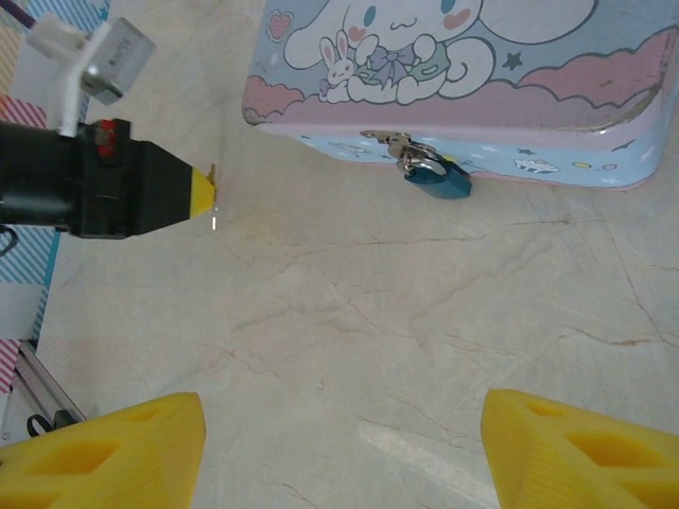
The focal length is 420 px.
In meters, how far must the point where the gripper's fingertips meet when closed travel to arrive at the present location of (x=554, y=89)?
0.11

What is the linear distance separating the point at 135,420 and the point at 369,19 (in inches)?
6.40

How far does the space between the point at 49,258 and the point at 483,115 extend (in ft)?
2.33

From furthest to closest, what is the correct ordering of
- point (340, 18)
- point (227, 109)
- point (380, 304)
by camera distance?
1. point (227, 109)
2. point (380, 304)
3. point (340, 18)

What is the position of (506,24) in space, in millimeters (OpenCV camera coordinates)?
(54, -73, 130)

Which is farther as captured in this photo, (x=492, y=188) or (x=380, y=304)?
(x=380, y=304)

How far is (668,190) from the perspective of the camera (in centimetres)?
15.8

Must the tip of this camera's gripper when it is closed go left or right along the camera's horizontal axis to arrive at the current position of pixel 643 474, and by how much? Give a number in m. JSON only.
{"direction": "right", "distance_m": 0.042}

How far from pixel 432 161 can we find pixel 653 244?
0.299ft

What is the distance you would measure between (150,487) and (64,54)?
263 millimetres

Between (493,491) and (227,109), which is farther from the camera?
(227,109)

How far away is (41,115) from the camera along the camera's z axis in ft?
1.98

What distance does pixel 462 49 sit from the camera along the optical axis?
5.46 inches

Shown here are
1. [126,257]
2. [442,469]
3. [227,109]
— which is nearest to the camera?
[442,469]

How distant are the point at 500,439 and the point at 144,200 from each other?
241 mm

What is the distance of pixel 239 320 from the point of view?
12.19 inches

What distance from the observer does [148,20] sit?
1.596ft

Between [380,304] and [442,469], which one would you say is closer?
[442,469]

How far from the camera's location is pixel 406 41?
0.504 ft

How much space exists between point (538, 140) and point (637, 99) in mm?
26

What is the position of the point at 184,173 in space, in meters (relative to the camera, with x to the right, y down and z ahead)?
(-0.100, -0.055, 0.276)

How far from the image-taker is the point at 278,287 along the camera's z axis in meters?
0.29

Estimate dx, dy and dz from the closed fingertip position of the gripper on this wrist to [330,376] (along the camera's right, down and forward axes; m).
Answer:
(-0.004, 0.038, 0.157)

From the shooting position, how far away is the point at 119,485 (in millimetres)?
62

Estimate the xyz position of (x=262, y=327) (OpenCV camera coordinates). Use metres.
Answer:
(-0.050, 0.050, 0.293)

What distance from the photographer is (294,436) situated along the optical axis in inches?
10.29

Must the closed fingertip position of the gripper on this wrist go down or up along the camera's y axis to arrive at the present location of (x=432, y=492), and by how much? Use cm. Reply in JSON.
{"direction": "down", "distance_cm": 8.0}
